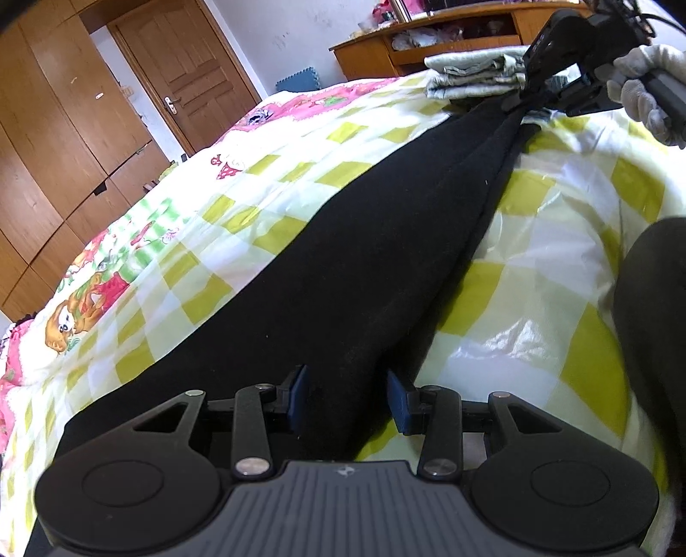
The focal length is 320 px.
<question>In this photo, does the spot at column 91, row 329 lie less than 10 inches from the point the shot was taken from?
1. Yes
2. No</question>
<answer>2. No</answer>
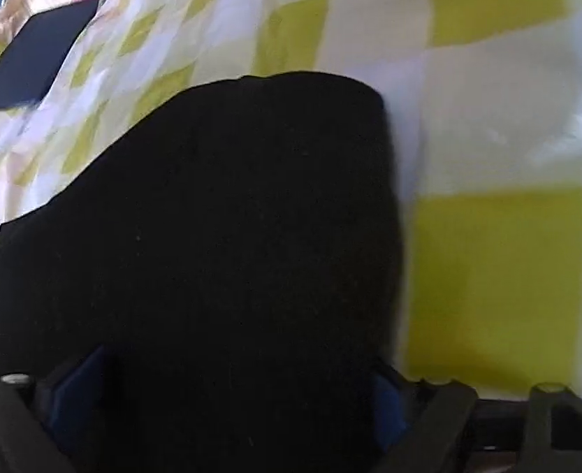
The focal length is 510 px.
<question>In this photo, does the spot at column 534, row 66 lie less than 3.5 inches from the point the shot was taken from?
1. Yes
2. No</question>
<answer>2. No</answer>
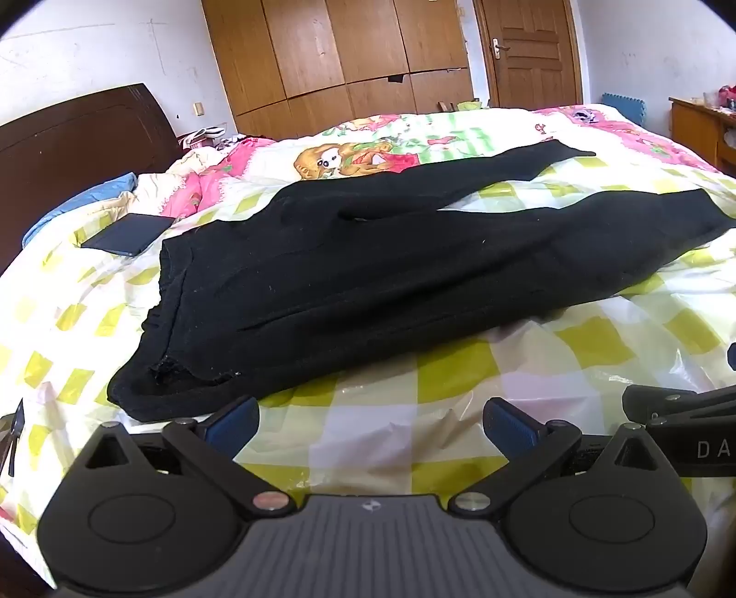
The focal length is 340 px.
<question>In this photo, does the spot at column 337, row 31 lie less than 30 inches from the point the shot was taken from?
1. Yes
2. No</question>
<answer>2. No</answer>
